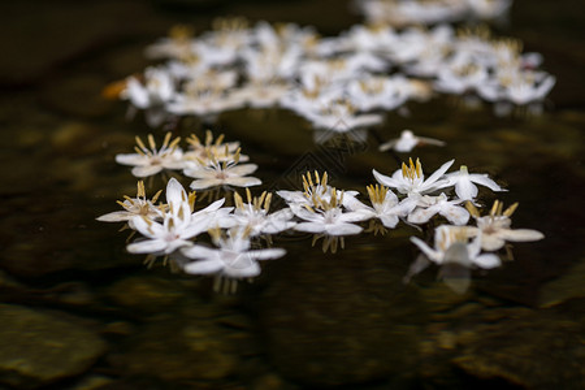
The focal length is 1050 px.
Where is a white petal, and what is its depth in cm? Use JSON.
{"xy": [521, 234], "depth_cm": 37.2}
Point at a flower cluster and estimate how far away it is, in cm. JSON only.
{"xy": [300, 213], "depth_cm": 38.2}
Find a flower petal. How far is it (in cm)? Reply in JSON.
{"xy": [147, 246], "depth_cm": 36.8}
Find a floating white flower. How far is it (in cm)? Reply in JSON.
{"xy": [229, 256], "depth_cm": 36.2}
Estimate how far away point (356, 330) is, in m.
0.337
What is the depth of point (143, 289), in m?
0.357
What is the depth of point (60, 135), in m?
0.492
